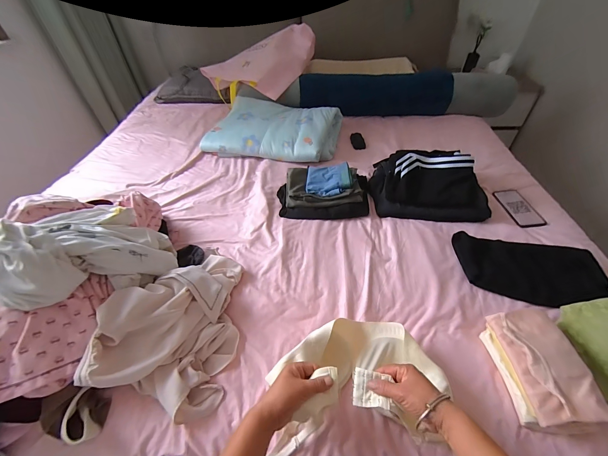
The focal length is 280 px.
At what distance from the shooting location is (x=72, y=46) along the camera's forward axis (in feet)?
4.735

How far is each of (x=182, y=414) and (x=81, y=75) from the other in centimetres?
189.2

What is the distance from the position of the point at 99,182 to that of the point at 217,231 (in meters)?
0.550

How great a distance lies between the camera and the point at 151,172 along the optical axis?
106.8 cm

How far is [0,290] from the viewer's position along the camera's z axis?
479 millimetres

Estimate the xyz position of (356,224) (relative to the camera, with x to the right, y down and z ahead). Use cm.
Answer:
(15.8, -1.0, 82.9)

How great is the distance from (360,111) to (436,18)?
0.744 m

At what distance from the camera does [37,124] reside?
1.422m

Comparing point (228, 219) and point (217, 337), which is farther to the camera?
point (228, 219)

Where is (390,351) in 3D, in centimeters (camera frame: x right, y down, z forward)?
(16.7, 23.8, 53.2)

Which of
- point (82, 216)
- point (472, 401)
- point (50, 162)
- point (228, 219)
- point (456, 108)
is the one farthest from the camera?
point (50, 162)

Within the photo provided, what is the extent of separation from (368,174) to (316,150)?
0.203 meters

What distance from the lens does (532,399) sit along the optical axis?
0.464m

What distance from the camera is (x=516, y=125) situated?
5.874 feet

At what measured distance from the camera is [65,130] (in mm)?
1582

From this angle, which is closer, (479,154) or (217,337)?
(217,337)

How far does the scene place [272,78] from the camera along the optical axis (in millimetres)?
1293

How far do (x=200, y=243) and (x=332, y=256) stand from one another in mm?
375

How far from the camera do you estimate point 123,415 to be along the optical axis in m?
0.521

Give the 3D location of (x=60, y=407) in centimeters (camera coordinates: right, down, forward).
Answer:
(-42.9, 31.7, 48.6)

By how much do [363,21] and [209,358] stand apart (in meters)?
1.773

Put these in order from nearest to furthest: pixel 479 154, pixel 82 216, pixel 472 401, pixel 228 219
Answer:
pixel 472 401 < pixel 82 216 < pixel 228 219 < pixel 479 154
